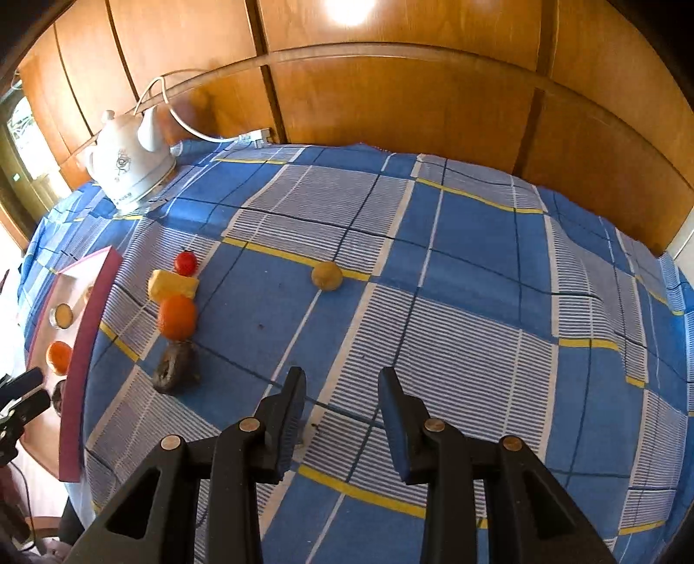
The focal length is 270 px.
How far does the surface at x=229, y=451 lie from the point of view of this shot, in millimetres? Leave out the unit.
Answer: 63
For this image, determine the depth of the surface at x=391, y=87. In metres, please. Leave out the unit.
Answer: 0.267
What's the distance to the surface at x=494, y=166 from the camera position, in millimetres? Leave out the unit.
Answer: 305
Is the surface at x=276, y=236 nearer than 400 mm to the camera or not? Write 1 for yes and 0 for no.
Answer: 1
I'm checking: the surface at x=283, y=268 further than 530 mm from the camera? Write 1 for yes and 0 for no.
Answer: 0
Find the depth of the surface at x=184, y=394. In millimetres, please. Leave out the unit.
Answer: 179
